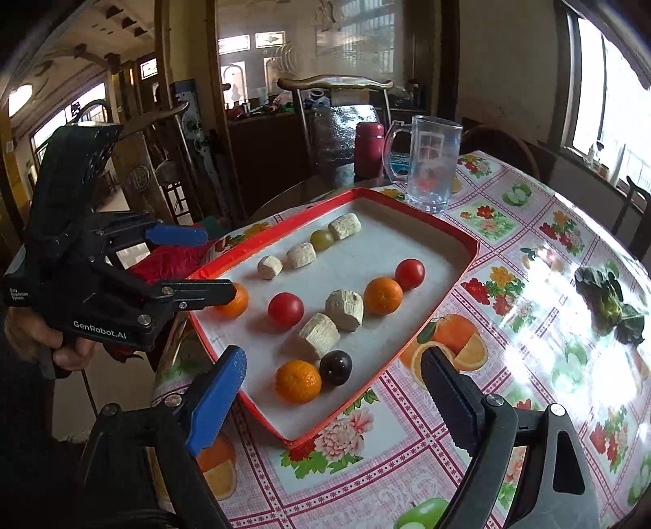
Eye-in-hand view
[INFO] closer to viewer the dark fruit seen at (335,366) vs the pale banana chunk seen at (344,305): dark fruit
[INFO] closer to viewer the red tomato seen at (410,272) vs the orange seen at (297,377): orange
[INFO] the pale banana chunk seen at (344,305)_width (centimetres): 3.3
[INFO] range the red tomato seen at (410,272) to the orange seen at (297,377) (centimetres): 15.0
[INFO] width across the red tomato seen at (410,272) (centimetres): 3.1
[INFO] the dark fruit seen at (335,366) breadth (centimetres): 2.4
